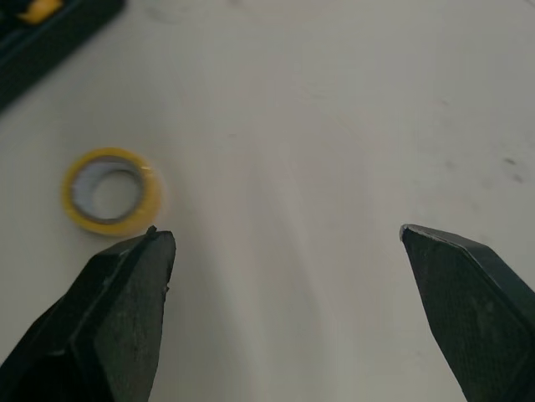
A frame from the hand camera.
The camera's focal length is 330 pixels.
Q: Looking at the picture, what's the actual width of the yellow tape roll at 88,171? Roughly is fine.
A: 0.05 metres
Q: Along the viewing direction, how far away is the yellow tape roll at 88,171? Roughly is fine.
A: 0.18 metres
